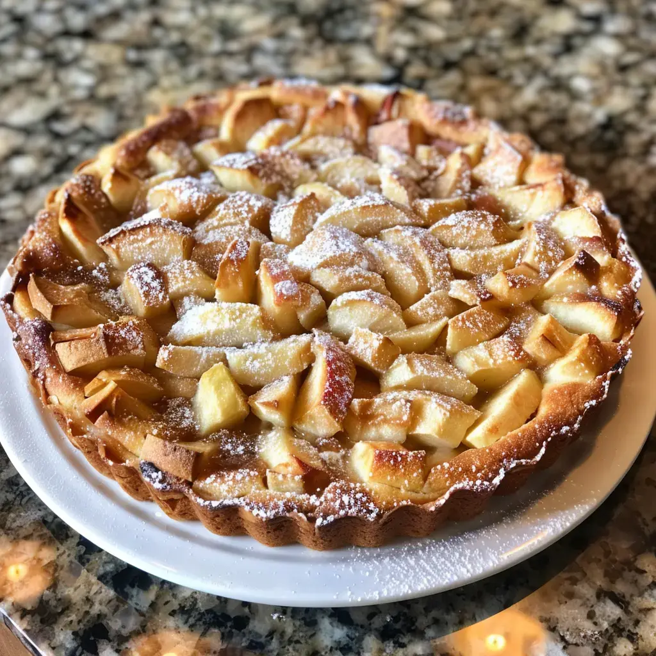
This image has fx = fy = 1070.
Comparing the apple slice at (369, 214) and the apple chunk at (325, 389), the smaller distance from the camera belongs to the apple chunk.
The physical width of the golden baked crust comes out to 0.25 m.
Edge to edge, the apple chunk at (325, 389) spans 0.02 m.
